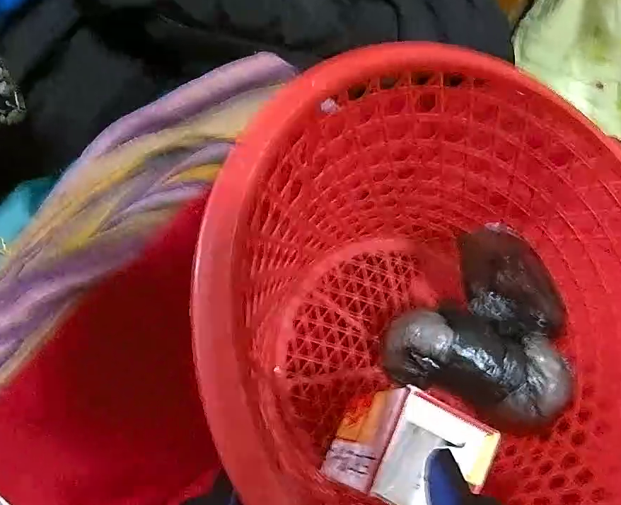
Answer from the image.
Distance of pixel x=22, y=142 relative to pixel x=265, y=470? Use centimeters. About 24.6 cm.
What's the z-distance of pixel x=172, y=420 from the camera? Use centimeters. About 20.2 cm.
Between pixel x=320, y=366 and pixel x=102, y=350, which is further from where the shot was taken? Pixel x=320, y=366.
